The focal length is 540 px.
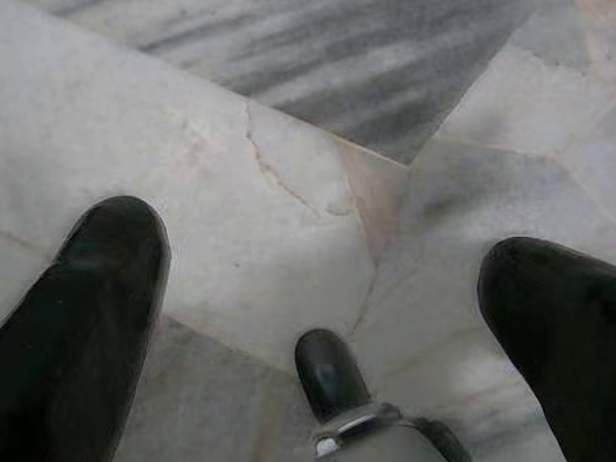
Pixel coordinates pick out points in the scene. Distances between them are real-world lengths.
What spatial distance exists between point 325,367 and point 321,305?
0.272 ft

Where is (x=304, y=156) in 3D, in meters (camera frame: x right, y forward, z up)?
(-0.004, 0.643, 0.090)

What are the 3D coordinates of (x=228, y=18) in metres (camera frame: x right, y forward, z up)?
(-0.099, 0.657, 0.265)

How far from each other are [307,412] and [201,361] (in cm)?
13.7

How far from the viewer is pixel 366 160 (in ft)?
2.108

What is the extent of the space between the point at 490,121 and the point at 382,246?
203 millimetres

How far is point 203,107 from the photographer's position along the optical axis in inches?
25.54

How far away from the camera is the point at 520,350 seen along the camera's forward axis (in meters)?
0.092

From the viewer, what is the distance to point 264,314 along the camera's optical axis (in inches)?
24.93

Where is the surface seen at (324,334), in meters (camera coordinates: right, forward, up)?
(0.018, 0.614, -0.119)

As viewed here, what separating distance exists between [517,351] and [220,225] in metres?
0.564

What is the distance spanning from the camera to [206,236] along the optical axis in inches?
25.11

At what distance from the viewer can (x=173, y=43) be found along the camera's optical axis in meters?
0.655

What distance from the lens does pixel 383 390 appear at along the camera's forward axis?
2.061ft

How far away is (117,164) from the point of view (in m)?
0.645

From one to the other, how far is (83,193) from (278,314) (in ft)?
0.921

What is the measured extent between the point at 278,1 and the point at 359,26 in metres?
0.107

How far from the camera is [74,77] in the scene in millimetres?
653
